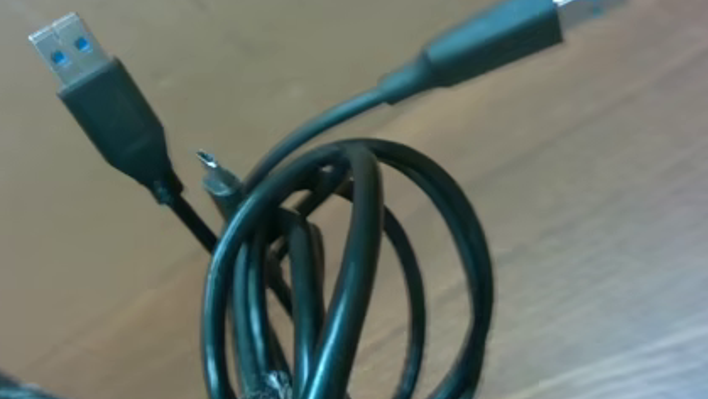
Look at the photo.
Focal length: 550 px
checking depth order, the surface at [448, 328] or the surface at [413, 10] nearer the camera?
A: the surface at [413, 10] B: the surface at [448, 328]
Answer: B: the surface at [448, 328]
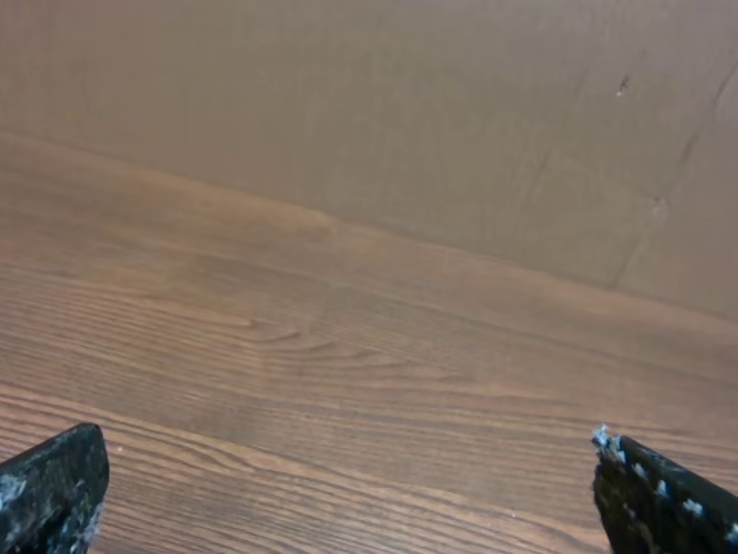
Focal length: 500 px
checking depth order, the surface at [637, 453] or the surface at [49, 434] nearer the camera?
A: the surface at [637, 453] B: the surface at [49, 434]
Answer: A: the surface at [637, 453]
